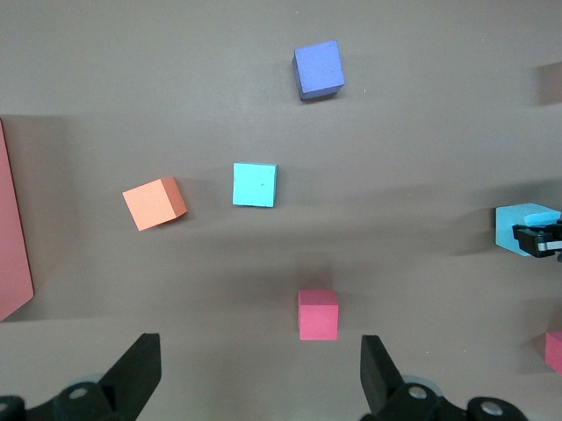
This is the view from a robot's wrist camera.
(1) Which direction, right or left, should a viewer glance to move from the pink block near 319,307 over to the orange block near 154,203 in this picture?
Options: right | left
Solution: left
(2) If the arm picks up objects in order from the left of the image to the right, which does it grab first, the orange block near 154,203 or the pink block near 319,307?
Options: the orange block | the pink block
Solution: the orange block
